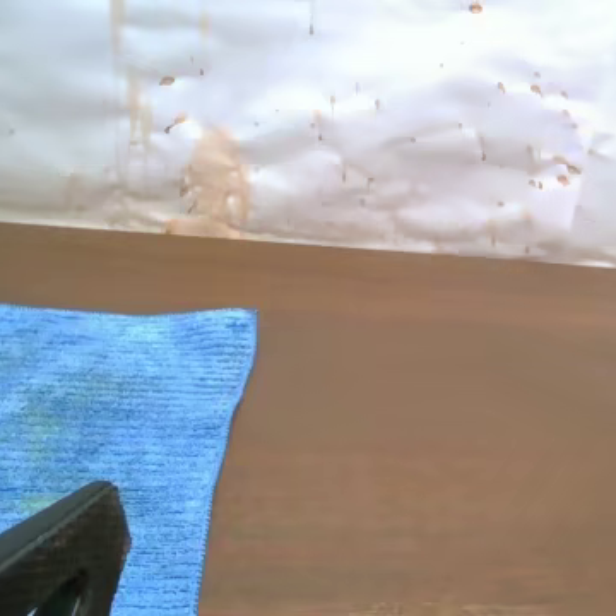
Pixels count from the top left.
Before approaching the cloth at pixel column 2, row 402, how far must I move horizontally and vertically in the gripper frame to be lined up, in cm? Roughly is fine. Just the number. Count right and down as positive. -24, 13
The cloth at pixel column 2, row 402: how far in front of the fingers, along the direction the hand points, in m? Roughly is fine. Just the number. 0.20
